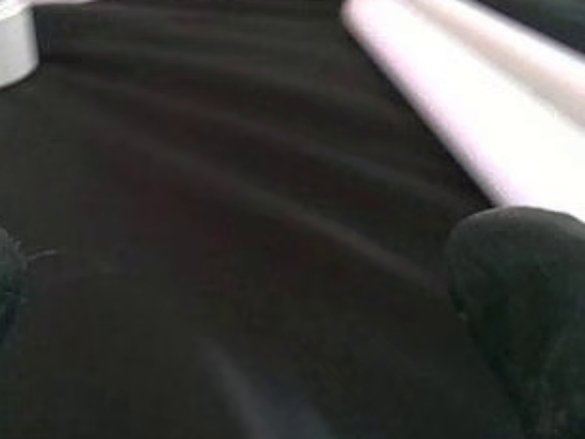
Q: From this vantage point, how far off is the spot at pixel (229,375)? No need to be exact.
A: 22 centimetres.
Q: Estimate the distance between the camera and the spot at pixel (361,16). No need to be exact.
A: 43 centimetres.
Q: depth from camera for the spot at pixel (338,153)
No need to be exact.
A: 32 centimetres.
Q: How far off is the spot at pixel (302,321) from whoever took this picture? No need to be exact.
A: 23 centimetres.
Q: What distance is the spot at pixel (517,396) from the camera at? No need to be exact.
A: 9 centimetres.
